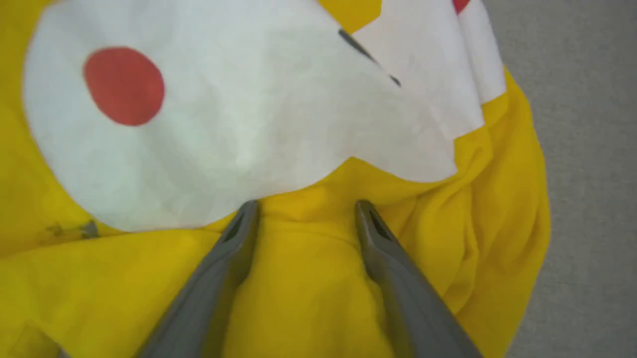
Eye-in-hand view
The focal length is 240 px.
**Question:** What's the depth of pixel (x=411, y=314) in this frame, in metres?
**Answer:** 0.061 metres.

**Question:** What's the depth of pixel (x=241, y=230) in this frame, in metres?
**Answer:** 0.087 metres.

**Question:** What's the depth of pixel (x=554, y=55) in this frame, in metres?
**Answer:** 0.139 metres.

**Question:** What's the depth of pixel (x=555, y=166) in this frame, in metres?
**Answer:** 0.119 metres.

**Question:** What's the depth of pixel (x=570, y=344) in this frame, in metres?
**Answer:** 0.102 metres.

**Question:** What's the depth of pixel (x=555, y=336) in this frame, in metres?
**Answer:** 0.103 metres.

